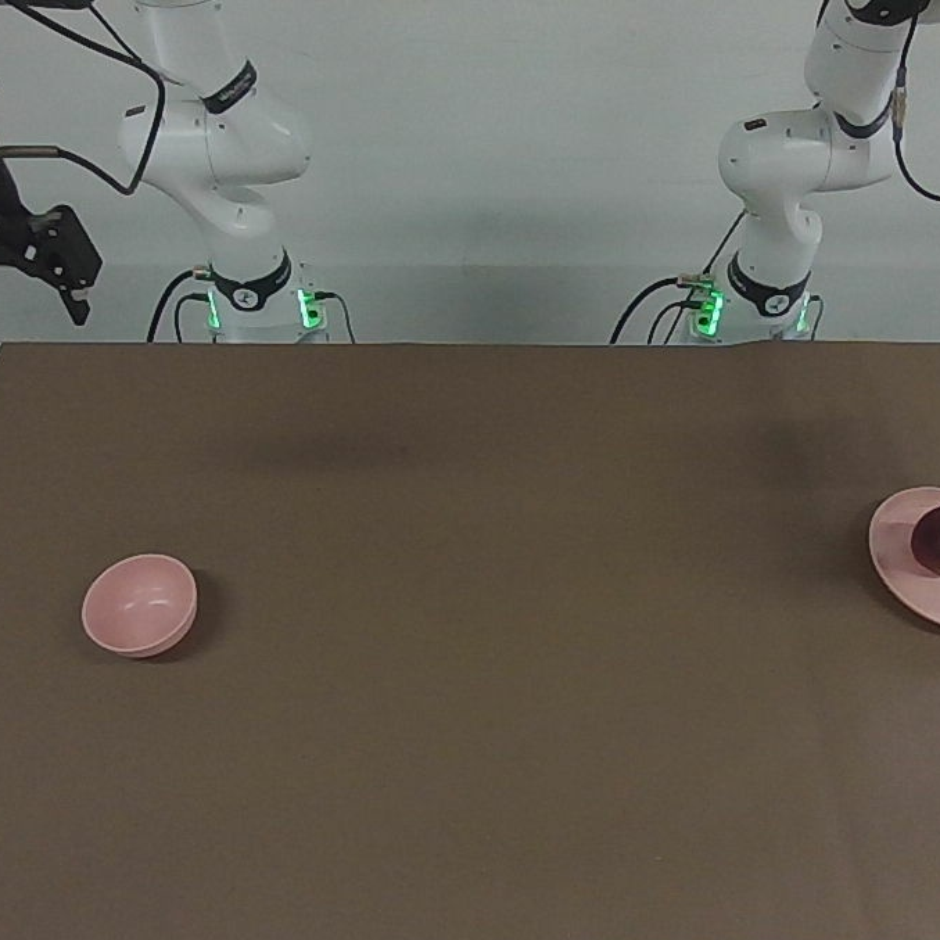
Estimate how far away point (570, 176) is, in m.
1.75
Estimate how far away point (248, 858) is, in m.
0.82
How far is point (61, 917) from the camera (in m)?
0.79
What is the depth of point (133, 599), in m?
0.97
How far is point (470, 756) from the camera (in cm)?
88.4
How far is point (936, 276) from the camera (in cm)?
195.6
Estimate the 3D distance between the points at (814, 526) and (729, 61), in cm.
97.3
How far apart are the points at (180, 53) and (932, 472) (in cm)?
106.9
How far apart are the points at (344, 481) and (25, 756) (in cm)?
46.4
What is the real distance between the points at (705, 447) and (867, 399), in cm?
24.7
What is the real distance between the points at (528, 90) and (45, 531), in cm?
115.7
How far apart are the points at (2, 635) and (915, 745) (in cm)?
100.5
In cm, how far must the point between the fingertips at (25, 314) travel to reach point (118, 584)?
35.5
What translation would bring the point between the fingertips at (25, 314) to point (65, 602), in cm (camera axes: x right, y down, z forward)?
-9.8, 27.2, 26.3
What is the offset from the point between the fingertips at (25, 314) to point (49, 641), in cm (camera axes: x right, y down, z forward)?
-10.7, 31.3, 24.3
